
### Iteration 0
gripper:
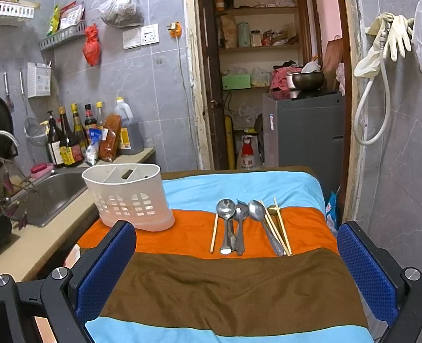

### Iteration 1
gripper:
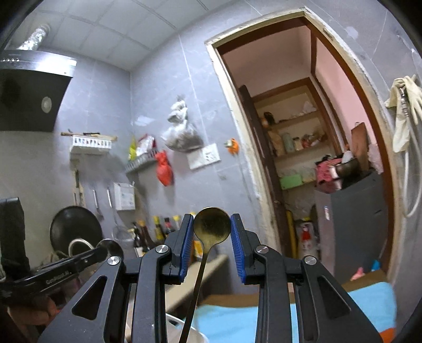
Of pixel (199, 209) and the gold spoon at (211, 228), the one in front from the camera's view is the gold spoon at (211, 228).
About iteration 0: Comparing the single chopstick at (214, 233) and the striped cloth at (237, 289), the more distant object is the single chopstick.
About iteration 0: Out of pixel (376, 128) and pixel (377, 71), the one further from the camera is pixel (376, 128).
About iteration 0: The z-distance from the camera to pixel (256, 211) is 49.9 cm.
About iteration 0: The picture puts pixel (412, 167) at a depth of 67.3 cm.
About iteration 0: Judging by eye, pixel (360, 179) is 100.4 cm from the camera.
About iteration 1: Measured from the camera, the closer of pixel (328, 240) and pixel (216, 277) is pixel (216, 277).
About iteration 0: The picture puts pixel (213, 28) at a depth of 157.6 cm.
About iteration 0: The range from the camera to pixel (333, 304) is 25.8 cm.
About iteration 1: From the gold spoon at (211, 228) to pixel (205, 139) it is 72.4 cm.
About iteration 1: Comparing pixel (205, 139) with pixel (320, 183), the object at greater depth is pixel (320, 183).
